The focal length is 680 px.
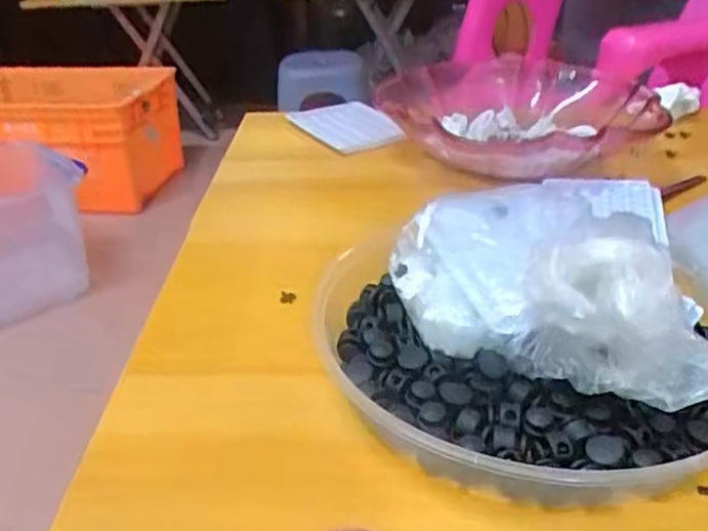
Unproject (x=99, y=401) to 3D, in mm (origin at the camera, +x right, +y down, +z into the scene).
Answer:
(-578, 309, 1522)

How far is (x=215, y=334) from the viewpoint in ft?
1.40

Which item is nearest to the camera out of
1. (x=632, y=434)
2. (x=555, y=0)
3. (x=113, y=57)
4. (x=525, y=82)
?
(x=632, y=434)

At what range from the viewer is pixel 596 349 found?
0.33 meters

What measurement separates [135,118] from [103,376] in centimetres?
65.1

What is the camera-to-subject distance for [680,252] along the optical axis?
0.45 m

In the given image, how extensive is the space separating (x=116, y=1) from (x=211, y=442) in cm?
185.0

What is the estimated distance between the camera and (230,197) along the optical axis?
2.026 ft

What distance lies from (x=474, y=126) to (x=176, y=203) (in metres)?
1.16

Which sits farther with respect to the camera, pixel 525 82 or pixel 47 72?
pixel 47 72

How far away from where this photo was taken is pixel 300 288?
460 mm

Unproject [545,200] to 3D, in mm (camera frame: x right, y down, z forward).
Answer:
(120, -41, 427)

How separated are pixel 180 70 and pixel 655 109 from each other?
72.97 inches

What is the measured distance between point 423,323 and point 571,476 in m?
0.12

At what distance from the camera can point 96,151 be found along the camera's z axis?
1650mm

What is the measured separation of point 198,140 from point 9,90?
61.4cm

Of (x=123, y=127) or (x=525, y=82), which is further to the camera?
(x=123, y=127)

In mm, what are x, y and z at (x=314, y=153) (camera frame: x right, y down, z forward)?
(-41, -114, 684)

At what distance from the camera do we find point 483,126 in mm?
717

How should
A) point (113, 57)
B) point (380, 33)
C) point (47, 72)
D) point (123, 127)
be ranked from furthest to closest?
1. point (380, 33)
2. point (113, 57)
3. point (47, 72)
4. point (123, 127)

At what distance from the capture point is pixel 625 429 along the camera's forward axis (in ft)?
1.06

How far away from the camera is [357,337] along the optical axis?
38.8 centimetres

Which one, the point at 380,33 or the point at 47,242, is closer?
the point at 47,242
